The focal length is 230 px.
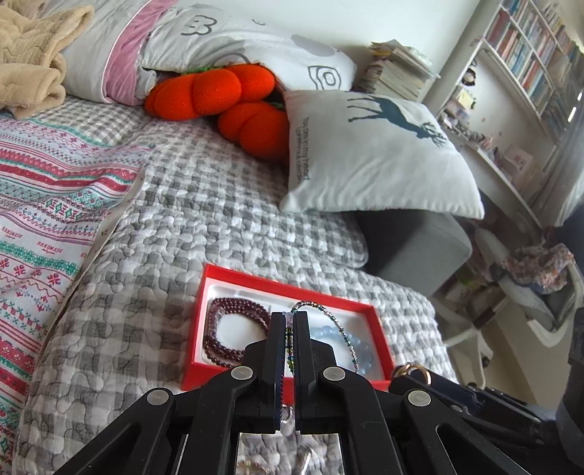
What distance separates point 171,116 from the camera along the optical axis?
0.559m

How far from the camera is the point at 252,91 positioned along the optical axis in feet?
1.927

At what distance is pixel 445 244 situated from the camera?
1.484 feet

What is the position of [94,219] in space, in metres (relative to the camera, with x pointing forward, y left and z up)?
(0.274, 0.252, 0.033)

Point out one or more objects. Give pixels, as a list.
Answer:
- thin multicoloured bead necklace (339,327)

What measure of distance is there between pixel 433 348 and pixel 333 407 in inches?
14.70

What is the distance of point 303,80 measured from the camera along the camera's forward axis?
658 millimetres

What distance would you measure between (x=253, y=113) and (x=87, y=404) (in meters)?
0.633

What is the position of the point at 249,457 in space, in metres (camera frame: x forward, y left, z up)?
(0.158, 0.033, -0.161)

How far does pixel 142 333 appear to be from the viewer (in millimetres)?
195

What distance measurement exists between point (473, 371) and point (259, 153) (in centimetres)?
111.4

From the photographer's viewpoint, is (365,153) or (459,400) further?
(365,153)

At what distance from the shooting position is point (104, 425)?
12.3cm

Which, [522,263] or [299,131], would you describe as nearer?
[299,131]

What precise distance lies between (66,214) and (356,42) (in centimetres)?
108.3

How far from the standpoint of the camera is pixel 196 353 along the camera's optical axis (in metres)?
0.168

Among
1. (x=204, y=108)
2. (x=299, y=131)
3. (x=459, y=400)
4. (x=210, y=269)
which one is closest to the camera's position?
(x=459, y=400)

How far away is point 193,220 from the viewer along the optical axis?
33.9 cm
